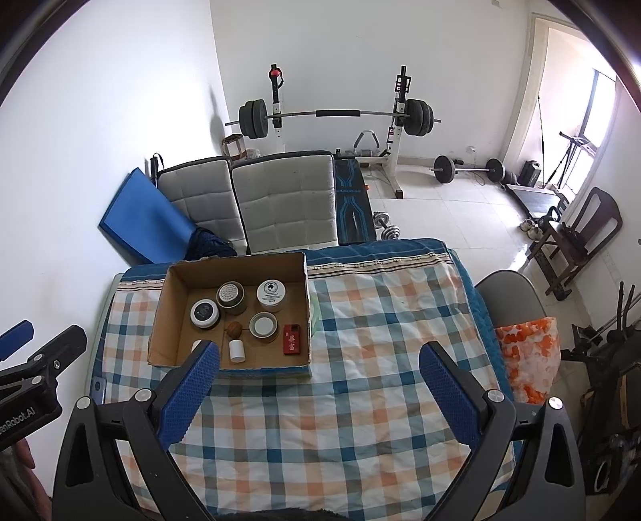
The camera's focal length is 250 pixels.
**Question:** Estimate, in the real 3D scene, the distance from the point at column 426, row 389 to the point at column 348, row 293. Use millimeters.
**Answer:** approx. 292 mm

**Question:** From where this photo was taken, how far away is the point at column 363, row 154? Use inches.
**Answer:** approx. 84.1 in

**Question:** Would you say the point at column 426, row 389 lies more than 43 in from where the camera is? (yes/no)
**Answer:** no

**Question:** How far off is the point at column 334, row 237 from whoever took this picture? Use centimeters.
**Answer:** approx. 108.6 cm

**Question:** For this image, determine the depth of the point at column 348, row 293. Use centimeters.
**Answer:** approx. 59.3 cm

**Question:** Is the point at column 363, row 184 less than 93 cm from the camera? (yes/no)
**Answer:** no

